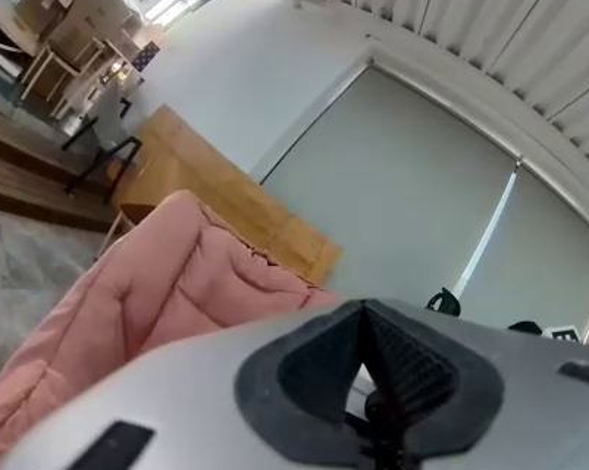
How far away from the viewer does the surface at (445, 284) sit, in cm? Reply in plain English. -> Depth: 128 cm.
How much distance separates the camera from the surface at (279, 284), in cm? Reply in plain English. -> Maybe 63 cm.
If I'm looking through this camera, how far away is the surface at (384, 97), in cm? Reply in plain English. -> That's 148 cm.
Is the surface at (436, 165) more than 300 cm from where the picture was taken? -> no
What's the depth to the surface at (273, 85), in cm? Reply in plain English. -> It's about 148 cm away.
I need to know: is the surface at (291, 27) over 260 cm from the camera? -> no
